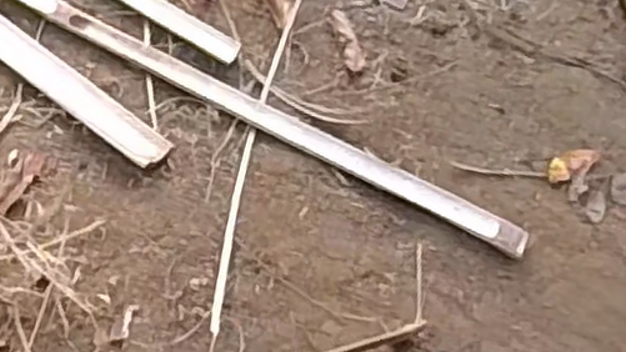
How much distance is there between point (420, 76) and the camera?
91.6 centimetres

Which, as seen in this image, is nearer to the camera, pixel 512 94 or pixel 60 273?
pixel 60 273

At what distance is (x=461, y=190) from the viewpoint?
0.868 m

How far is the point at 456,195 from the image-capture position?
861mm

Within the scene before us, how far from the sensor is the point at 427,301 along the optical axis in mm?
814

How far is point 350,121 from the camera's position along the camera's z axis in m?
0.882

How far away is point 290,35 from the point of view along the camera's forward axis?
0.921m

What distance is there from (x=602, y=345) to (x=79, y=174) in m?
0.519

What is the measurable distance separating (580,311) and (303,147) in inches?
11.84

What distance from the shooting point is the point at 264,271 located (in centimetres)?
79.9

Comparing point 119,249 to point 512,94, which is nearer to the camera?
point 119,249

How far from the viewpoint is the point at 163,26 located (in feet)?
2.984

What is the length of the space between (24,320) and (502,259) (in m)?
0.455

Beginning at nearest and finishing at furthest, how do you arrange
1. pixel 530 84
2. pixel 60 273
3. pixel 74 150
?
1. pixel 60 273
2. pixel 74 150
3. pixel 530 84

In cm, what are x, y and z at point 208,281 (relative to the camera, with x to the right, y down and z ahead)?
(-9.8, 9.9, 78.4)

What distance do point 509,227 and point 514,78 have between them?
185 millimetres

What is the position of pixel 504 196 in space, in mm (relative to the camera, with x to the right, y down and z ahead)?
(189, 20, 872)

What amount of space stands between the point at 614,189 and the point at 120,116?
50.2 centimetres

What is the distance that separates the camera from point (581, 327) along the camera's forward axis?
0.818m

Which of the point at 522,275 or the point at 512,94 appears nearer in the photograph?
the point at 522,275

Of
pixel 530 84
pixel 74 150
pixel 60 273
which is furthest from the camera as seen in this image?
pixel 530 84

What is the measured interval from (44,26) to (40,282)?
302mm

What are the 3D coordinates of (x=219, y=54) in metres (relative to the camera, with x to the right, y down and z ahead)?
(-0.101, -0.131, 0.892)
